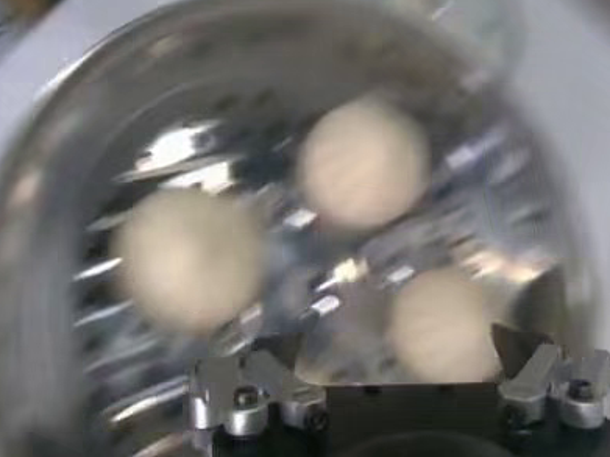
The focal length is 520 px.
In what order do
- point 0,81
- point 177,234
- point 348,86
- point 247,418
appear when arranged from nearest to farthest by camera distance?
point 247,418
point 177,234
point 348,86
point 0,81

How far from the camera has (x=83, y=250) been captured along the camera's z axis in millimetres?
291

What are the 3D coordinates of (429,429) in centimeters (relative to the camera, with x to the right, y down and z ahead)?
(3.5, 5.7, 14.1)

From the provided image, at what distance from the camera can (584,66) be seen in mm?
604

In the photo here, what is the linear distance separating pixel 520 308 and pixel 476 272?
0.03m

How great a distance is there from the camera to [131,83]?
0.27m

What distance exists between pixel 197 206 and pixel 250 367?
0.361ft

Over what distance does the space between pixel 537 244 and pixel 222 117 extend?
0.21 meters

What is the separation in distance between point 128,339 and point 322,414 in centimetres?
16.4

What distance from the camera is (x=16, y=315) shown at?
0.25 meters

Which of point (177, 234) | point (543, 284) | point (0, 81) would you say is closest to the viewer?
point (177, 234)

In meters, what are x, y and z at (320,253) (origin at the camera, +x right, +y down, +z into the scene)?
(0.010, 0.015, 0.316)

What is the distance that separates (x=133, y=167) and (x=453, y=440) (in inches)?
9.32

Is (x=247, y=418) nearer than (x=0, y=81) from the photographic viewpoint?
Yes

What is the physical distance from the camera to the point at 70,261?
288mm

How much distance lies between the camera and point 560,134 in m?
0.57

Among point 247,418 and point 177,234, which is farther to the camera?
point 177,234

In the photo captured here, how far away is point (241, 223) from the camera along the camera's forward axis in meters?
0.27

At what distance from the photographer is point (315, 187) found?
0.30 meters

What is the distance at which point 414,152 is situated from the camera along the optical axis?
0.30m

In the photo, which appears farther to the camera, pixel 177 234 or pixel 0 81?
pixel 0 81

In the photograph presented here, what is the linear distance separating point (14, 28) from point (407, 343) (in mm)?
1058

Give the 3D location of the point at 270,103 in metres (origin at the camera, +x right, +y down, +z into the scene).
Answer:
(-0.021, -0.079, 0.333)
